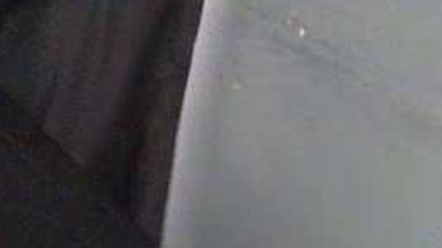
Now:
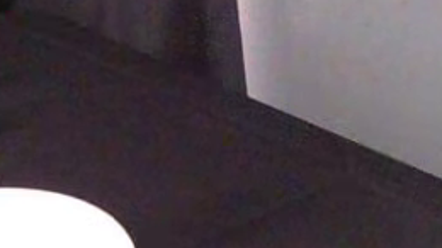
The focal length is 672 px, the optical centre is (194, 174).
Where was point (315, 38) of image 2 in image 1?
[240, 173]
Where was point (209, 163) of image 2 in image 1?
out of view
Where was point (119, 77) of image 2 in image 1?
[54, 197]
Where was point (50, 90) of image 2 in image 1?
out of view
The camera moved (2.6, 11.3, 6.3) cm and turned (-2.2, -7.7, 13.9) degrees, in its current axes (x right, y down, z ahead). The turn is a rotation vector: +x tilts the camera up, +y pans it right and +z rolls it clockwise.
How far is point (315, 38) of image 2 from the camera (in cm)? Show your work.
Match in image 1: (240, 173)
Lens distortion: small
Without the rotation = (240, 173) rotated by (2.2, 7.7, -13.9) degrees = (327, 125)
Disparity in y = 125 − 38 = 87 px
Pixels from centre = 125 − 174 = -49 px
Depth = (focal length × move down − pixels from centre × move ahead) ÷ disparity = (672 × 11.3 − (-49) × 6.3) ÷ 87 = (7593.6 − (-308.7)) ÷ 87 = 7902.3 ÷ 87 = 90.8 cm
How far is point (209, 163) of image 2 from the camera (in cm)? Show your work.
Match in image 1: out of view, so can't triangulate
Depth by eye ≈ 47.4 cm
